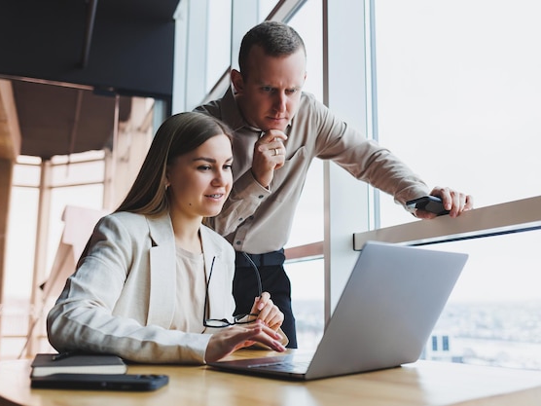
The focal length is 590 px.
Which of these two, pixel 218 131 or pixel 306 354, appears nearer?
pixel 306 354

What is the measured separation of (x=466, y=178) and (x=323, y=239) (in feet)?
2.00

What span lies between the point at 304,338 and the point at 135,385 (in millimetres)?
1813

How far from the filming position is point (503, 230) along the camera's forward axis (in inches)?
55.7

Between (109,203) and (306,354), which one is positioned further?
(109,203)

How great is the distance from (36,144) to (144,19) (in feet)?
3.85

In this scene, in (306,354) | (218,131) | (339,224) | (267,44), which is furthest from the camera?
(339,224)

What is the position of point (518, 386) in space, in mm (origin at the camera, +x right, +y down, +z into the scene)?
(328, 242, 784)

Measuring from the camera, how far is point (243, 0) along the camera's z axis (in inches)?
127

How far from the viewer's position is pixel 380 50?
2.11 metres

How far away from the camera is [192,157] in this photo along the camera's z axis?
139cm

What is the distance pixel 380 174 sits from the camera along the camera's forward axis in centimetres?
174

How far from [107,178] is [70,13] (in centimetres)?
115

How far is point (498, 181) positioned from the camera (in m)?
1.52

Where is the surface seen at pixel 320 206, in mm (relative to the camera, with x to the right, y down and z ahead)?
(199, 16, 2352)

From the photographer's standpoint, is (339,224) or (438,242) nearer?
(438,242)

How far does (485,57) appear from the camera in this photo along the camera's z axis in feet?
5.14

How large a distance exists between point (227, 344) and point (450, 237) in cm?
85

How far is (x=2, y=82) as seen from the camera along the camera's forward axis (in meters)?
3.87

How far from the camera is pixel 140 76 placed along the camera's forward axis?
418 centimetres

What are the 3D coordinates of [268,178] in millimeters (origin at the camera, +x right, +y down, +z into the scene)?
(-7, -68, 1643)

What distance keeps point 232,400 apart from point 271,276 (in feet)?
4.31

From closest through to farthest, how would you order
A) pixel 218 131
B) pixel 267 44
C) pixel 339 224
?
pixel 218 131 < pixel 267 44 < pixel 339 224
